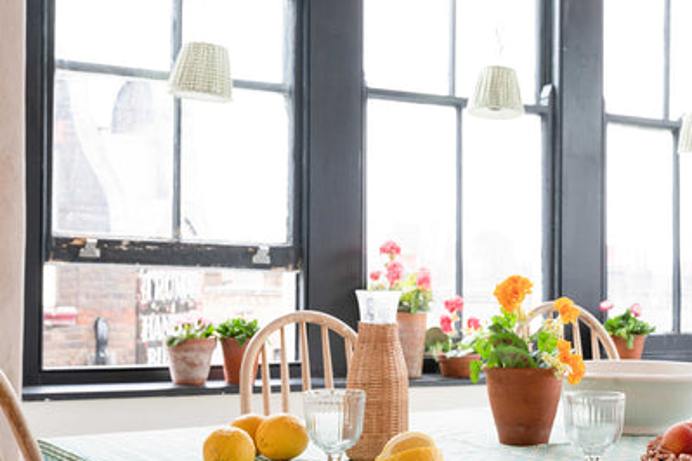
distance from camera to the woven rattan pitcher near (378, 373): 96.2 in
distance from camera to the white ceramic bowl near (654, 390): 106.8 in
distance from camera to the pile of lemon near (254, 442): 97.2 in
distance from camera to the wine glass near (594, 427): 89.3 in
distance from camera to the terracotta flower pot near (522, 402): 103.5 in
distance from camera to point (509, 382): 102.8 in
